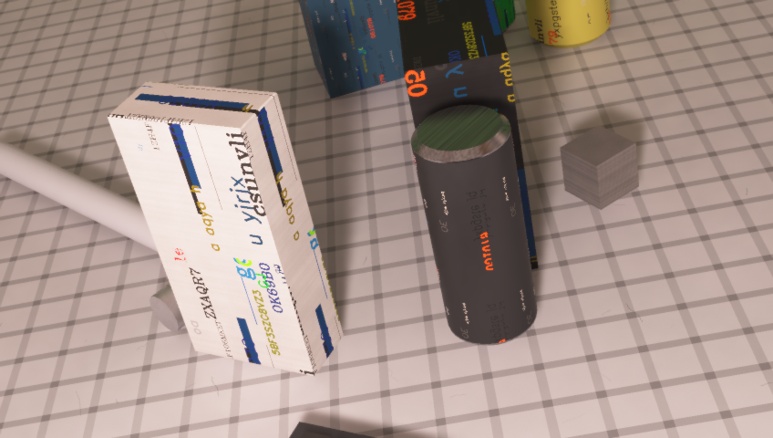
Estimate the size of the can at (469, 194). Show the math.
Real size: about 13.8 cm
Opposite edges: (456, 105), (492, 344)
Size in pixels = sqrt((492 - 456)^2 + (344 - 105)^2) = 242 px
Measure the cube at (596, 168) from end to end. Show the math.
Real size: about 5.5 cm
Opposite edges: (565, 187), (636, 146)
Size in pixels = sqrt((636 - 565)^2 + (187 - 146)^2) = 82 px
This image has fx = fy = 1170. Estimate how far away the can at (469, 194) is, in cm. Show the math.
Distance from the camera = focal length * real size / size in pixels = 1170 * 13.8 / 242 = 66.7 cm
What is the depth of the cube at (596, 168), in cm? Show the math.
Distance from the camera = focal length * real size / size in pixels = 1170 * 5.5 / 82 = 78.5 cm
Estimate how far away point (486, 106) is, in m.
0.651
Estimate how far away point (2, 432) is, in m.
0.688
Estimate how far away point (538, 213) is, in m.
0.764
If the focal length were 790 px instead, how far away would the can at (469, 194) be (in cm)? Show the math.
Distance from the camera = focal length * real size / size in pixels = 790 * 13.8 / 242 = 45.0 cm
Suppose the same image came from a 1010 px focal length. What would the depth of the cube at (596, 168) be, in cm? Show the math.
Distance from the camera = focal length * real size / size in pixels = 1010 * 5.5 / 82 = 67.7 cm
